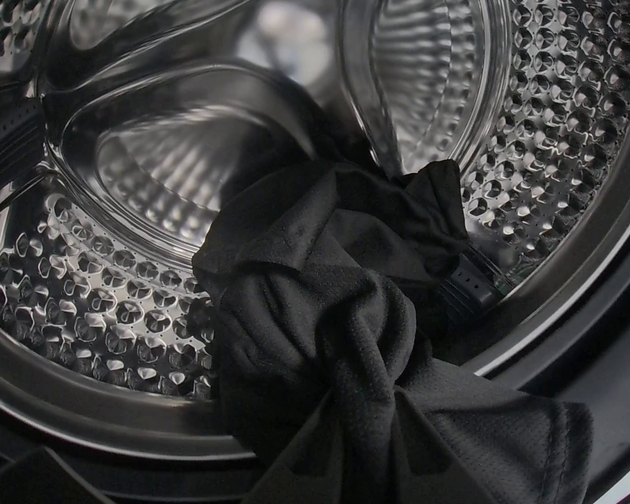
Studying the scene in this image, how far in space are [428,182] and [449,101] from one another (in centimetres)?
18.5

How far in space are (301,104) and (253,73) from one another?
0.050 m

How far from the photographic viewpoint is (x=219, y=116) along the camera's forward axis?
20.0 cm

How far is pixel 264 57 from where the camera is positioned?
0.164 metres

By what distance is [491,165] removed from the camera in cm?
22.7

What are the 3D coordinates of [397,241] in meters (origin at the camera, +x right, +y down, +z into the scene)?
(0.046, -0.006, 0.127)

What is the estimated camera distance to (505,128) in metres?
0.206

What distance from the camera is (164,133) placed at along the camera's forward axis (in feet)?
0.662

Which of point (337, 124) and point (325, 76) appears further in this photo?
point (337, 124)

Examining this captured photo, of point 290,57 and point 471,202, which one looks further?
point 471,202

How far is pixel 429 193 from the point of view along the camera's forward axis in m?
0.143

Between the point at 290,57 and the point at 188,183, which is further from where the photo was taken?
the point at 188,183

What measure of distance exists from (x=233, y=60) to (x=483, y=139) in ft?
0.946

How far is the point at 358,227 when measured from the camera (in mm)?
123

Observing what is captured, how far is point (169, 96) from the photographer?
17.6 centimetres

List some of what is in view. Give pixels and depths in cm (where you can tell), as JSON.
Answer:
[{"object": "drum", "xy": [542, 96], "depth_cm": 15.3}, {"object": "black garment", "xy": [336, 305]}]

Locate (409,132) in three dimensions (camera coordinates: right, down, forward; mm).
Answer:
(104, -140, 239)

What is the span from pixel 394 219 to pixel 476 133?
226 mm
